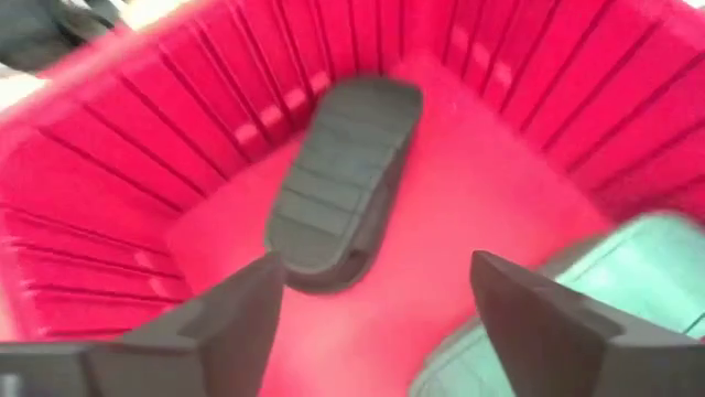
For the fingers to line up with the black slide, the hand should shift 2 centimetres to the left.
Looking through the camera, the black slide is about 31 centimetres away.
